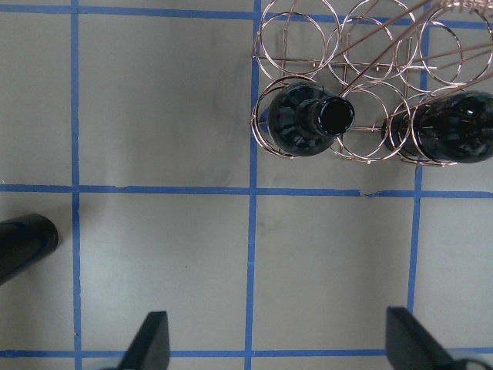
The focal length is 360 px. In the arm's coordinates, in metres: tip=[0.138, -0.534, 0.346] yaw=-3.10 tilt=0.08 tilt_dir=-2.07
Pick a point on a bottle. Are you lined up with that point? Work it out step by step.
Bottle: at (306, 117)
Spot straight below the gripper: (248, 219)
Gap right in the picture ~ 0.041 m
Gap up in the picture ~ 0.107 m
Picture right, in the arm's axes = (cos(yaw), sin(yaw)) = (cos(-3.10), sin(-3.10)) = (-0.999, -0.042)
Picture up, in the arm's axes = (-sin(yaw), cos(yaw)) = (0.042, -0.999)
Move = gap right * picture right + gap up * picture up = 0.041 * (-0.999, -0.042) + 0.107 * (0.042, -0.999) = (-0.036, -0.109) m
Target = tip + move = (0.138, -0.534) + (-0.036, -0.109) = (0.102, -0.643) m
Distance to move = sqrt((-0.036)**2 + (-0.109)**2) = 0.115 m
Lined up (within 0.02 m)? 0.115 >= 0.02, so no
